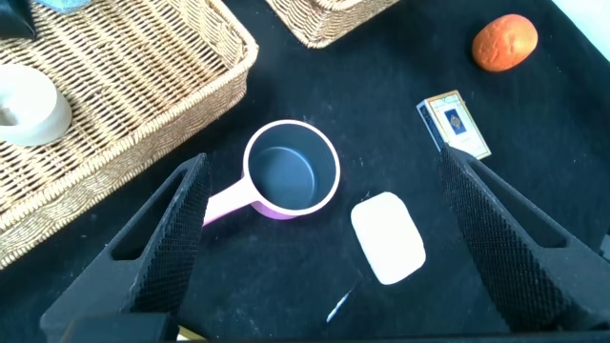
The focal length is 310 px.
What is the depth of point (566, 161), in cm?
45.2
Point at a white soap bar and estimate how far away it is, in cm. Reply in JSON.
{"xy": [382, 222], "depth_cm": 31.6}
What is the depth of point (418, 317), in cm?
31.5
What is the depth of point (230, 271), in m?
0.280
